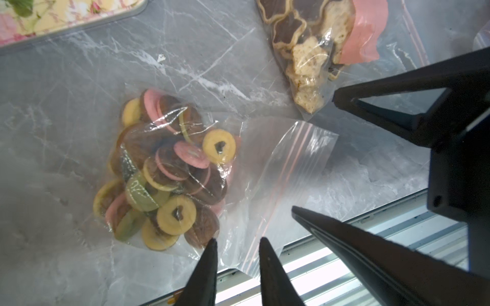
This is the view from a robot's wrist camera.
How far forward of the tool tip is the ziploc bag at column 206, row 174, along the tool axis? Answer in a sentence.
Looking down the gripper's axis, the fingertips are behind the ziploc bag at column 206, row 174 by 0.049m.

lateral/vertical alignment correction for the ziploc bag at column 206, row 174
Answer in a sentence.
In its own frame, the gripper should go toward the ziploc bag at column 206, row 174 by 0.026m left and 0.011m up.

